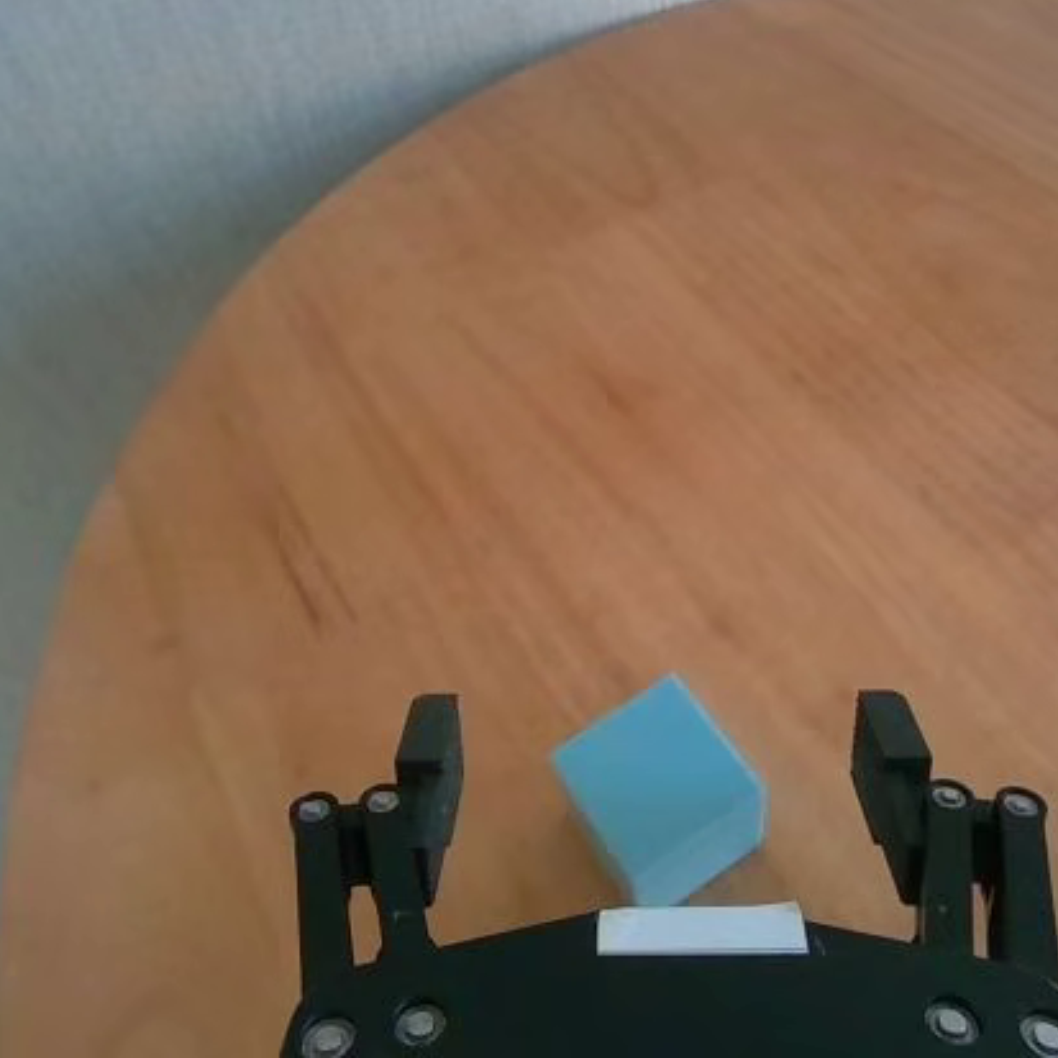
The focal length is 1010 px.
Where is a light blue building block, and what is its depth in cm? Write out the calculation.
Position in the image: (667, 800)
Opposite edges: (610, 713), (717, 873)
Apparent size = sqrt((717 - 610)^2 + (873 - 713)^2) = 192 px
Physical size ≈ 3.8 cm
Depth = focal length * physical size / apparent size = 1010 * 3.8 / 192 = 20.0 cm
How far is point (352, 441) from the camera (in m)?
0.29
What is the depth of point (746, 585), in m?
0.25
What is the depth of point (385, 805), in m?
0.15
